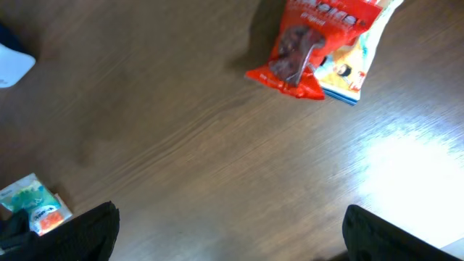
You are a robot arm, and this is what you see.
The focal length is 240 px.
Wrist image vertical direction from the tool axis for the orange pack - Up
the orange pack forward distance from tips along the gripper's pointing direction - 23.6 cm
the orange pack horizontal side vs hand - Right
